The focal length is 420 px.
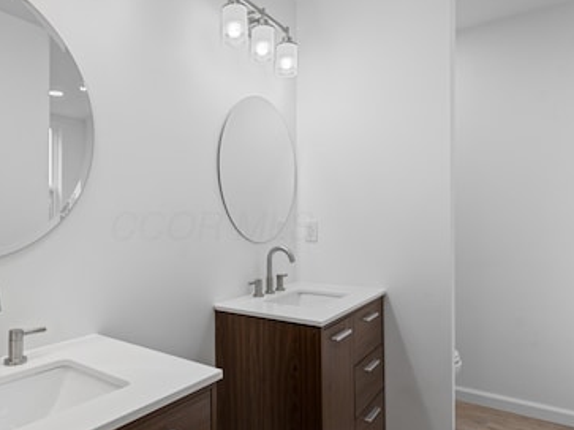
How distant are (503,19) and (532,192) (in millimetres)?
1209

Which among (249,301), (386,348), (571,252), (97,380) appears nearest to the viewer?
(97,380)

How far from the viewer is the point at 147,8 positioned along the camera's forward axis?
160cm

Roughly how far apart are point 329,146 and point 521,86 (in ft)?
4.90

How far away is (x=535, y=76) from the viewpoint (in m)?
3.17

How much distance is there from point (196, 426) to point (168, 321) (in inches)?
27.7

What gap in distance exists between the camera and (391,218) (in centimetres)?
245

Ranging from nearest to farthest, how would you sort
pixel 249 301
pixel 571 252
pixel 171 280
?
1. pixel 171 280
2. pixel 249 301
3. pixel 571 252

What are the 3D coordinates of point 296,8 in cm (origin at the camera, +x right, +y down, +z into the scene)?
(3, -129, 275)

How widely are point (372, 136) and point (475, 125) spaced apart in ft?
3.92

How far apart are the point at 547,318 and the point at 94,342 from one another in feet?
9.63

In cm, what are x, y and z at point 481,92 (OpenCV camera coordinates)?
(132, -86, 333)

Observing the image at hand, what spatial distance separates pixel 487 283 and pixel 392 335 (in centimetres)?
119

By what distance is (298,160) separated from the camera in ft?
8.87

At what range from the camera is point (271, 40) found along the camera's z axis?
211 centimetres

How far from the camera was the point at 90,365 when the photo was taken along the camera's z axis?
1045 millimetres

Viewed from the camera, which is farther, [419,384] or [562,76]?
[562,76]

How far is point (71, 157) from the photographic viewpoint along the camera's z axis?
1265 mm

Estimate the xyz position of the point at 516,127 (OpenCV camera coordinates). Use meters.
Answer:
(1.50, -0.59, 3.21)

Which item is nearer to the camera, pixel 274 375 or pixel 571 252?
pixel 274 375

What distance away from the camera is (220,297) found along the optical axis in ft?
6.47

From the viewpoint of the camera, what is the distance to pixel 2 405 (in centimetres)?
93

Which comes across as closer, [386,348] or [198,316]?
[198,316]
